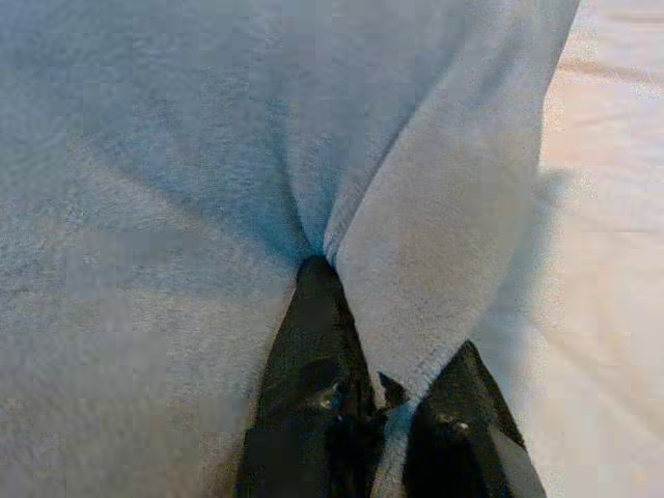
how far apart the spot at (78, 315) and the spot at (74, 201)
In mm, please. around 19 mm
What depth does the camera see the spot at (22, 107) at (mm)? around 69 mm
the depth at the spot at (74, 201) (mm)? around 72 mm
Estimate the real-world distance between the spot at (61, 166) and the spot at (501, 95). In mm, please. around 96 mm
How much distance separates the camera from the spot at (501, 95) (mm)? around 104 mm
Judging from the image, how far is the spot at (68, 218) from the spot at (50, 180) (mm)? around 7 mm
